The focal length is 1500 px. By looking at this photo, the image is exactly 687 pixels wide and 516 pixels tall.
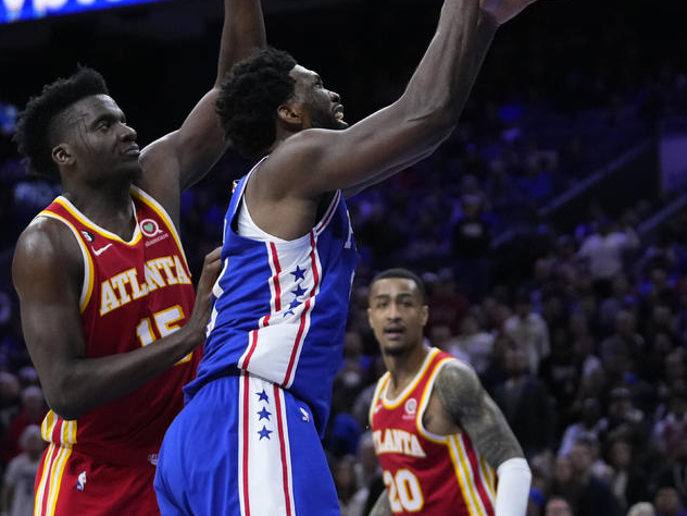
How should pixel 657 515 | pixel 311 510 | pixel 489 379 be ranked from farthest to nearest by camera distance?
pixel 489 379, pixel 657 515, pixel 311 510

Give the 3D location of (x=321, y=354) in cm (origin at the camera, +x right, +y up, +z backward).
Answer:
(-6, -24, -374)

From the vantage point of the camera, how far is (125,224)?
4.31m

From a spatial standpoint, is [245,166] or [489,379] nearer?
[489,379]

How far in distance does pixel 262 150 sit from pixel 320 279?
1.37 ft

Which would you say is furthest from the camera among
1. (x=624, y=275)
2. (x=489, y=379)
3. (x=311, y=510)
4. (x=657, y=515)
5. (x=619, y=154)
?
(x=619, y=154)

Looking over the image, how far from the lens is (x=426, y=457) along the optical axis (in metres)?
5.86

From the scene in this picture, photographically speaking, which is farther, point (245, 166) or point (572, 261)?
point (245, 166)

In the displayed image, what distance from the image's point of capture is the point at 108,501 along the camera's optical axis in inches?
165

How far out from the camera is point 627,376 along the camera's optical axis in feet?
37.1

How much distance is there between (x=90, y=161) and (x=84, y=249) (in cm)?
29

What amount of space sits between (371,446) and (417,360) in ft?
11.7

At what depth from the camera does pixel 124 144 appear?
14.0ft

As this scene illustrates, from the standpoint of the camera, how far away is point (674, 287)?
12.8 m

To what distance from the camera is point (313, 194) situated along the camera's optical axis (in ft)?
11.9

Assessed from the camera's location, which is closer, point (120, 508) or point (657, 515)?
point (120, 508)

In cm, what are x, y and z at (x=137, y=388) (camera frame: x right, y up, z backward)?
(-55, -35, -400)

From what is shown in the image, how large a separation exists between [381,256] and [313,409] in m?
12.4

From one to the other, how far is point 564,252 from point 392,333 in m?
8.43

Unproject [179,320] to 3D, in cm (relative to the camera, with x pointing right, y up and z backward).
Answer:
(-46, -18, -424)

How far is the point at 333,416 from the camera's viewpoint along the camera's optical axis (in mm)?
11755

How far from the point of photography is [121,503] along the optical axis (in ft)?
13.7

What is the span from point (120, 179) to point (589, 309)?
29.4 feet
